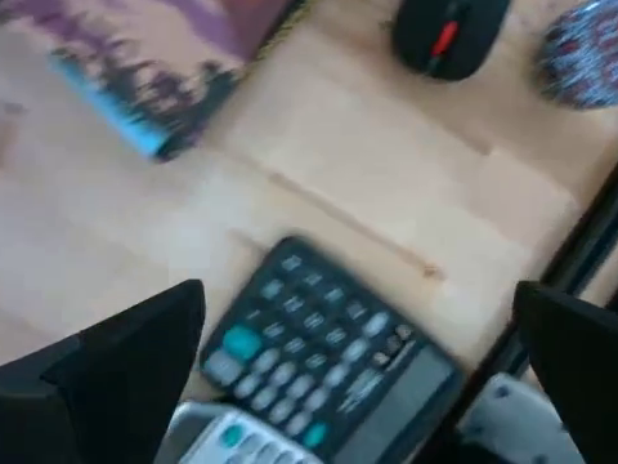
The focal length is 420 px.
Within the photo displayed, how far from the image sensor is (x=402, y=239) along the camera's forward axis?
287 millimetres

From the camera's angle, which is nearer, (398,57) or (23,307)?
(398,57)

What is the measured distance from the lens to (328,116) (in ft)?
0.898

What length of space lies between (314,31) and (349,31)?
0.072ft

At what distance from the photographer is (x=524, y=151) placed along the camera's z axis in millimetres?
275

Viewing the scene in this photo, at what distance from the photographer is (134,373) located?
0.076m

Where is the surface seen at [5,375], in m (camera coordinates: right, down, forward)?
(-0.044, 0.021, 0.063)

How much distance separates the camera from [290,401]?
28.3 centimetres

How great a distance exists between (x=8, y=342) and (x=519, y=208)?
0.372m

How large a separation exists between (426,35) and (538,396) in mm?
252

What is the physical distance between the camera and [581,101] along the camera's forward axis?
23.5cm

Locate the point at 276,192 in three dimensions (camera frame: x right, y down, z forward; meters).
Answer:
(-0.022, -0.026, 0.284)

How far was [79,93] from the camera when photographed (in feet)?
0.901

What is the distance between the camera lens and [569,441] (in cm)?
28.4

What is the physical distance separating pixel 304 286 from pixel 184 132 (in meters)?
0.120

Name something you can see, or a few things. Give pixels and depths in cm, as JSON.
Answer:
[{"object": "patterned ball", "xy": [603, 45], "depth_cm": 22.3}, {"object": "black mouse", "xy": [449, 27], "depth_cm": 23.5}]
